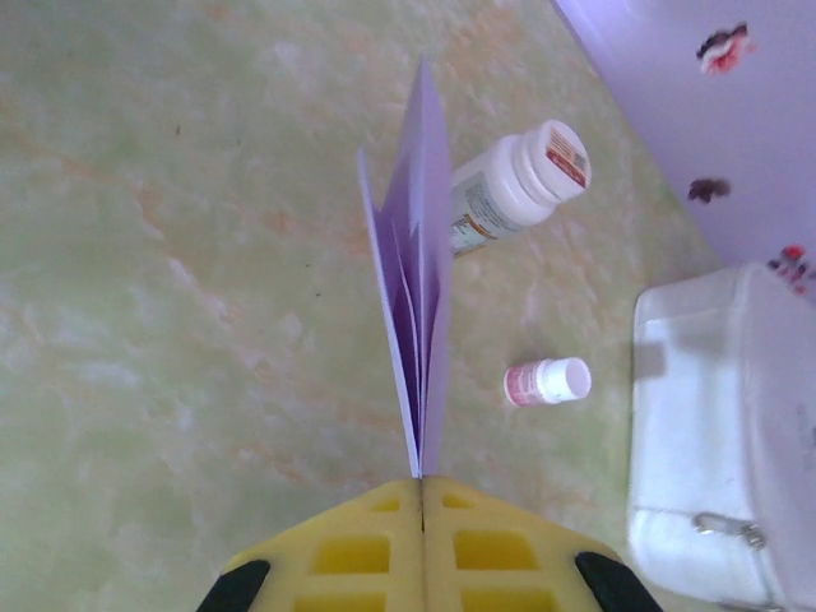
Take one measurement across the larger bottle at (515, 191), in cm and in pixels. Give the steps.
Actual size ≈ 4.8 cm
Opposite edges: (494, 142), (531, 226)
Apparent size = √((531 − 494)² + (226 − 142)²) = 92 px
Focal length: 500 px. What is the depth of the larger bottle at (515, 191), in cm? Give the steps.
Depth = focal length × actual size / apparent size = 500 × 4.8 / 92 = 26.1 cm
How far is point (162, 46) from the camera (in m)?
0.251
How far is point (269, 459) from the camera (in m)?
0.238
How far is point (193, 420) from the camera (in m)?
0.223
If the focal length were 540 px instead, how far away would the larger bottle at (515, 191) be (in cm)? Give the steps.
Depth = focal length × actual size / apparent size = 540 × 4.8 / 92 = 28.2 cm
